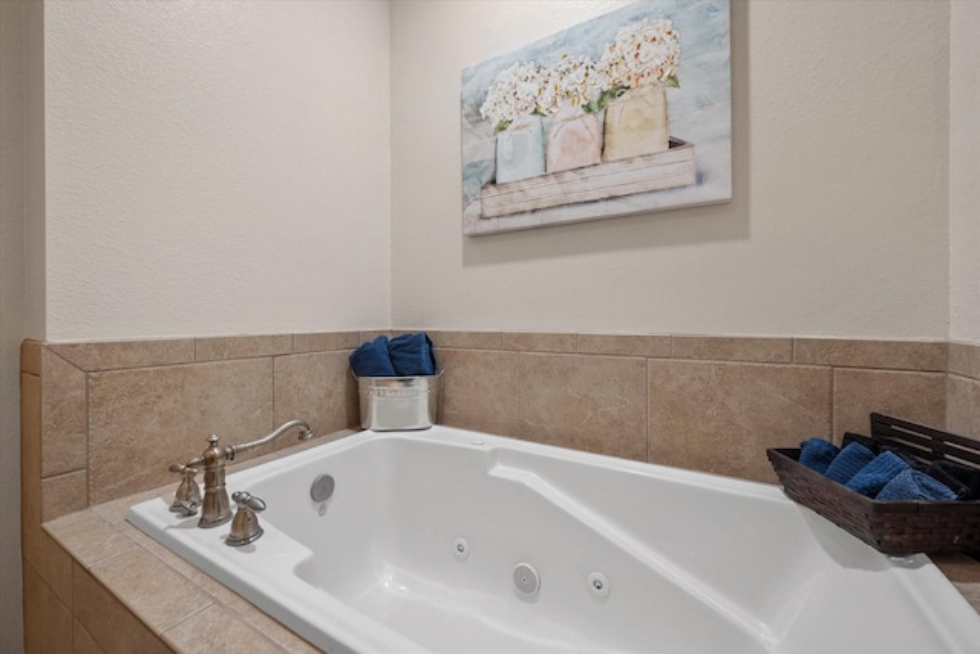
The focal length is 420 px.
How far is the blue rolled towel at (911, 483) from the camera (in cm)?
64.1
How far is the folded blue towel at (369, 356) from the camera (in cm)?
136.7
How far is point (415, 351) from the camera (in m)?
1.393
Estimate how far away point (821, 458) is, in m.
0.820
